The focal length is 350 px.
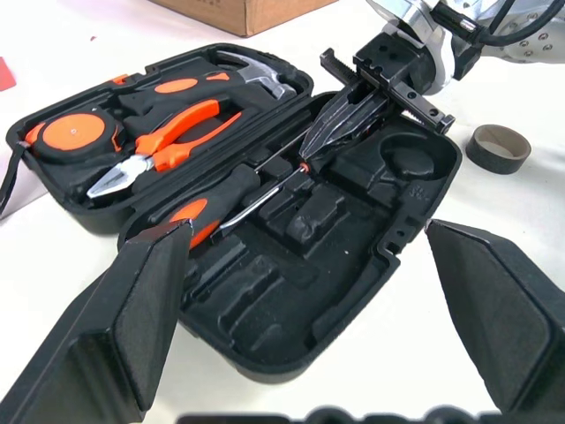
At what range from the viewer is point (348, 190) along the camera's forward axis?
264mm

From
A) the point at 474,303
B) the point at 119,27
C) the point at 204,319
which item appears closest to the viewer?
the point at 474,303

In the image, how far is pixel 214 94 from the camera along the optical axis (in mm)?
311

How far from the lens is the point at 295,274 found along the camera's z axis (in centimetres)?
21.3

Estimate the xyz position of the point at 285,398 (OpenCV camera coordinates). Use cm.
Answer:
(0.1, 9.1, 17.1)

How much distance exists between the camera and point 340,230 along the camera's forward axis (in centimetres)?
24.0

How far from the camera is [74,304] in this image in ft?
0.209

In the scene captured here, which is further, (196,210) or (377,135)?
(377,135)

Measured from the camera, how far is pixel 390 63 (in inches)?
9.64

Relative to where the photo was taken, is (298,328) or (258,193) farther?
(258,193)

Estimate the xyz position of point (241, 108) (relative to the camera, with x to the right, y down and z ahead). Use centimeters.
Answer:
(-3.6, -9.4, 30.9)

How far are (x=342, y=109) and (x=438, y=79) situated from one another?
7.9 centimetres

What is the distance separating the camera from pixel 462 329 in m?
0.083

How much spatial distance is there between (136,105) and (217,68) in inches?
3.87

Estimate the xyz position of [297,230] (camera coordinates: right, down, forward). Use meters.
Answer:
(0.010, 0.010, 0.222)

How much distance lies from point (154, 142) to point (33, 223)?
0.098 m

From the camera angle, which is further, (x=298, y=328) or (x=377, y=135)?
(x=377, y=135)

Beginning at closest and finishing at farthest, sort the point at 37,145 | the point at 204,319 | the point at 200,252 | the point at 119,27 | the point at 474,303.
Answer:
the point at 474,303, the point at 204,319, the point at 200,252, the point at 37,145, the point at 119,27

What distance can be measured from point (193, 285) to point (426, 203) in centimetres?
16.2

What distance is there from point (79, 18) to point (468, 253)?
57.7 cm

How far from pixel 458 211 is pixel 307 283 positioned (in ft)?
0.451

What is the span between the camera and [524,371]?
6.4 centimetres

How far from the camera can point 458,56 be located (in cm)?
26.2
